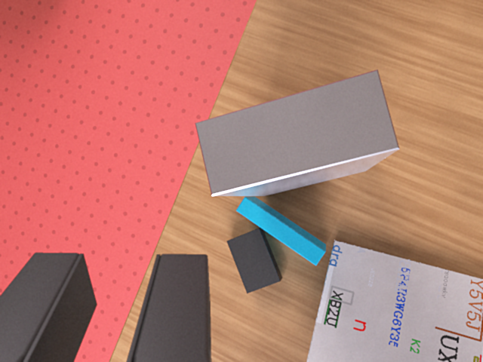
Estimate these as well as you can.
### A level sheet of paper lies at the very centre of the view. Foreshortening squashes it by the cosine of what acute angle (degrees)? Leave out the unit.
12

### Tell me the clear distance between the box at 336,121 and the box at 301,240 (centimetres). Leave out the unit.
0.6

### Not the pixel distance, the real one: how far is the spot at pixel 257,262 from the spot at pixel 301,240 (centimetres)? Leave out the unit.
6.2

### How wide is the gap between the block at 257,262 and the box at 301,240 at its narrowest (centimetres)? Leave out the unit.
0.7

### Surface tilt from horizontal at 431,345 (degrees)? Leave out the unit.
19

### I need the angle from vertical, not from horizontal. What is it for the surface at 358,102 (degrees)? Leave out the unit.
90

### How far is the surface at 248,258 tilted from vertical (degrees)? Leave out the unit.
90

